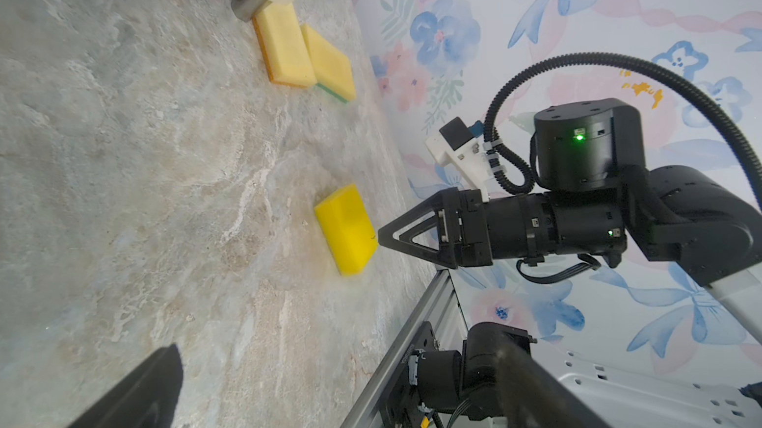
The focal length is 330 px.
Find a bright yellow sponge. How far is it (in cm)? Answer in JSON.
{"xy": [341, 211], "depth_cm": 38.1}
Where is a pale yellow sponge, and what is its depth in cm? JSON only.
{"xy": [285, 53], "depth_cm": 38.5}
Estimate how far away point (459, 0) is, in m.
0.678
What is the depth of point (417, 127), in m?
0.740
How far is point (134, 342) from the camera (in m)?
0.194
